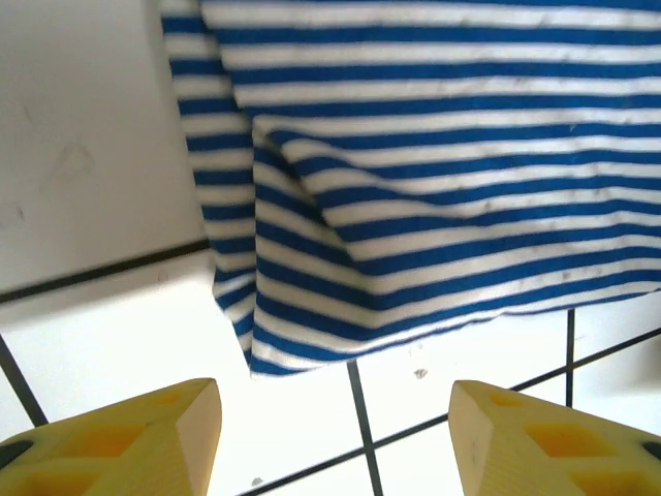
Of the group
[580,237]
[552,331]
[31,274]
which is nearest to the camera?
[31,274]

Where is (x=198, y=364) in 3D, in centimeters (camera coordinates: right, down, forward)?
(-4.2, 3.7, 13.3)

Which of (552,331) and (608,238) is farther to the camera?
(552,331)

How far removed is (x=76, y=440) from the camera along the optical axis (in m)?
0.066

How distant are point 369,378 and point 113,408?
3.88 inches

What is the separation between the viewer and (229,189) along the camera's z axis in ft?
0.387

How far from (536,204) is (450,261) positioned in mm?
41

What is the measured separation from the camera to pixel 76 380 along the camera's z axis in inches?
4.86

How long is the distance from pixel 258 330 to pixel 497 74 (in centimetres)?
10.5

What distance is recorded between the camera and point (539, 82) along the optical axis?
5.07 inches

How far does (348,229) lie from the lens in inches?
4.59

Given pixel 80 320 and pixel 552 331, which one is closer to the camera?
pixel 80 320

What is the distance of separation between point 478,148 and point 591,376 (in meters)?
0.134

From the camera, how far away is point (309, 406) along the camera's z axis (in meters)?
0.150

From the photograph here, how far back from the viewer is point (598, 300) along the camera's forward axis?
15.4 centimetres

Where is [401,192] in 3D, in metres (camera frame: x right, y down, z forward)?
(0.022, -0.017, 0.123)

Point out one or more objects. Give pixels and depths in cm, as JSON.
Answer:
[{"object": "white tiled table", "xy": [94, 155], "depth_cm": 10.8}]

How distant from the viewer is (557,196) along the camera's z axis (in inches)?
5.56
